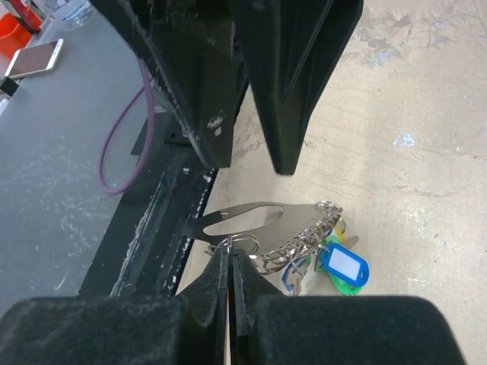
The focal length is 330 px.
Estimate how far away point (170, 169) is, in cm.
38.4
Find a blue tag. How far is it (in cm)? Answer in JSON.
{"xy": [342, 262], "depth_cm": 23.8}
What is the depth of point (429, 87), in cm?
31.0
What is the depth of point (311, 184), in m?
0.31
